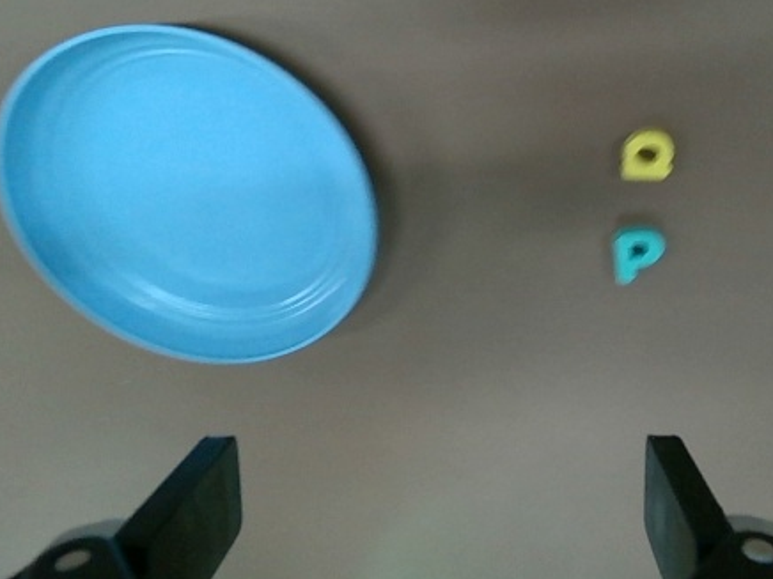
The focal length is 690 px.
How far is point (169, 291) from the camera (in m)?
0.40
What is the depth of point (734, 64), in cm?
33.4
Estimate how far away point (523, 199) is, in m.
0.37
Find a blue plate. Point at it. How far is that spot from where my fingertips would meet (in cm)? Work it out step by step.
Where the fingertips would meet: pixel (444, 451), depth ~ 16.4 cm
Blue plate: pixel (185, 192), depth ~ 37.2 cm
Forward = object depth - fingertip depth = 37.2 - 16.4 = 20.8 cm
Right of the fingertips ~ -15.4 cm
Down from the fingertips ~ -6.2 cm
Distance = sqrt(forward**2 + right**2 + down**2) = sqrt(20.8**2 + (-15.4)**2 + (-6.2)**2) = 26.6 cm
